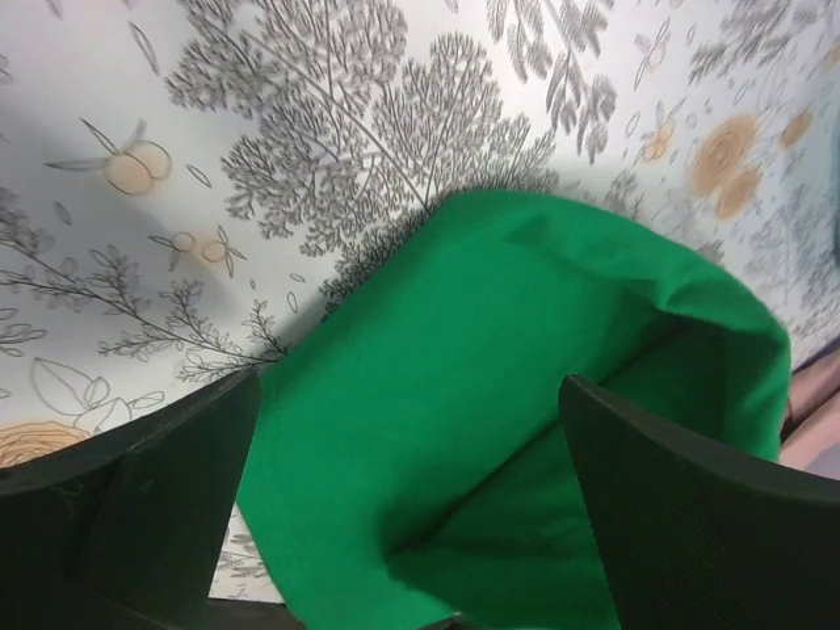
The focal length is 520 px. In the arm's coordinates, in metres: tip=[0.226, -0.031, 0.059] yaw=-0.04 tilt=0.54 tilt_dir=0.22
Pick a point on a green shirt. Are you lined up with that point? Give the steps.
Green shirt: pixel (525, 381)
Where the gripper would land: (345, 302)
Gap right in the image ≈ 0.086 m
Gap up in the image ≈ -0.083 m
Image right, in the arm's axes = (cos(yaw), sin(yaw)) = (cos(-0.04), sin(-0.04)) = (0.999, -0.040)
Image up, in the arm's axes = (-sin(yaw), cos(yaw)) = (0.040, 0.999)
Move = gap right × image right + gap up × image up = 0.086 × (0.999, -0.040) + (-0.083) × (0.040, 0.999) = (0.083, -0.086) m
New position = tip + move = (0.226, -0.031) + (0.083, -0.086) = (0.309, -0.117) m
Distance to move = √(0.083² + (-0.086)²) = 0.120 m
Lined up (within 0.02 m)? 0.120 ≥ 0.02, so no
